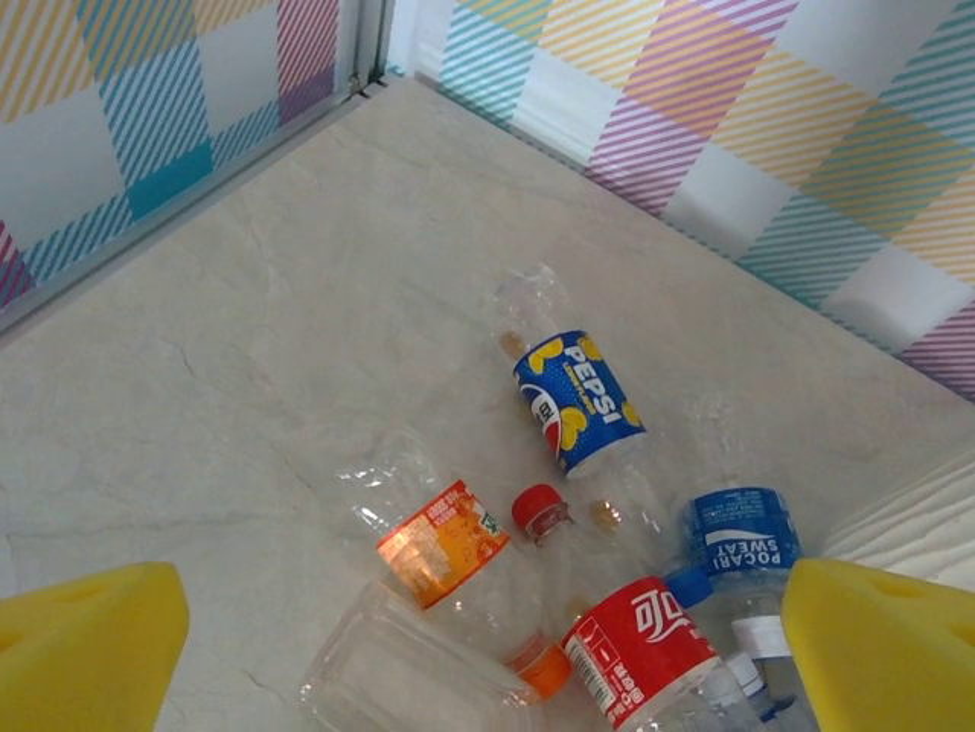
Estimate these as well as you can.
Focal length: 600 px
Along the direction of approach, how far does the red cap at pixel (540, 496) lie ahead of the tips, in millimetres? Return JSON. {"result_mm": 210}
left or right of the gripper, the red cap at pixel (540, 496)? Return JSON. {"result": "right"}
